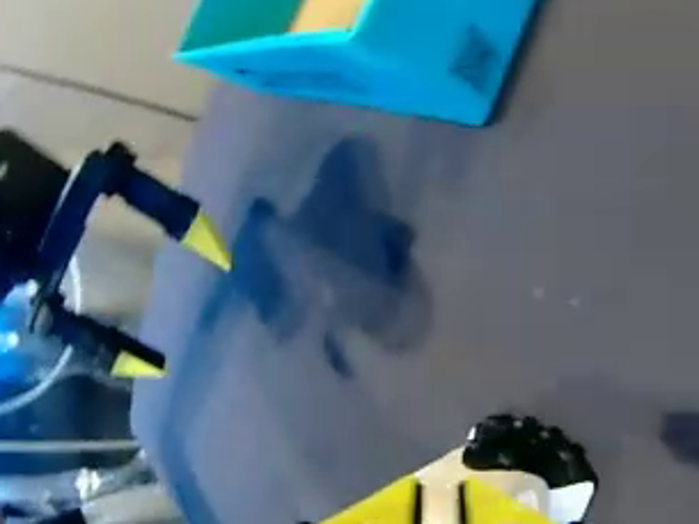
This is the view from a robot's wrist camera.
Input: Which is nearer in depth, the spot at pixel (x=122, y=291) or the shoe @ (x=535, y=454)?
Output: The shoe @ (x=535, y=454).
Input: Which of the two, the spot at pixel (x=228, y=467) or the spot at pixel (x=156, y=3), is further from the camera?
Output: The spot at pixel (x=156, y=3).
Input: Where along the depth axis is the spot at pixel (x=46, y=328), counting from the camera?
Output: Approx. 27.0 cm.
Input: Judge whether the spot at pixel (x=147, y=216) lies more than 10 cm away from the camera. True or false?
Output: True.
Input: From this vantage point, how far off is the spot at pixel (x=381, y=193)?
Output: Approx. 41.9 cm.
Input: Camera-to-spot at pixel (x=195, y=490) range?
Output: Approx. 63.7 cm.
